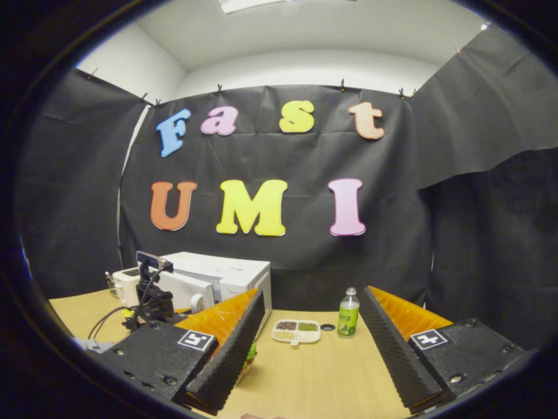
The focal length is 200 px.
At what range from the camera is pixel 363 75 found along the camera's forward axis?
1.062 m

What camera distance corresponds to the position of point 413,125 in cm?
87.1

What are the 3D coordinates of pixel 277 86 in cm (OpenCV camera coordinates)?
(-3.9, -87.5, 103.2)

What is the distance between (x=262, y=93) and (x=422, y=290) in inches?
61.35

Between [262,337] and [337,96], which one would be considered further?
[337,96]

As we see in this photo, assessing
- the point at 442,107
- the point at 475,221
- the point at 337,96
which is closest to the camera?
the point at 475,221

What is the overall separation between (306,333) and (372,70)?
1917 millimetres

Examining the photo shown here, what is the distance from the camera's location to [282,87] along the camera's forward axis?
1032 mm

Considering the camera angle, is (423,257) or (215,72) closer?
(423,257)

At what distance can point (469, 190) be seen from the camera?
1.640 feet

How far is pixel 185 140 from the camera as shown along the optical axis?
1.033m

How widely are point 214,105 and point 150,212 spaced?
82.9 cm

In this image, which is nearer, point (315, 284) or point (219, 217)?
point (315, 284)

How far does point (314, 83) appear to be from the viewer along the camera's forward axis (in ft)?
3.480

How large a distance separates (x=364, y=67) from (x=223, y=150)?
131.4cm

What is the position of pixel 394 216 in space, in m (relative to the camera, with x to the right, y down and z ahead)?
(0.554, 0.040, 0.839)

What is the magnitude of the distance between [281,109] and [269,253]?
90.8 centimetres

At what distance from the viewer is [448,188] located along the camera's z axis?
64.0 cm

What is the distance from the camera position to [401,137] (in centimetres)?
87.8

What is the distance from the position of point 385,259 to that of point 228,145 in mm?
1059

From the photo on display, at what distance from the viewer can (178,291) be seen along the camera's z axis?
1.567ft

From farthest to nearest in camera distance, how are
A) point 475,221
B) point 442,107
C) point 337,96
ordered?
point 337,96 → point 442,107 → point 475,221

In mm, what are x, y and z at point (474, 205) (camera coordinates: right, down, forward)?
(731, -20, 474)
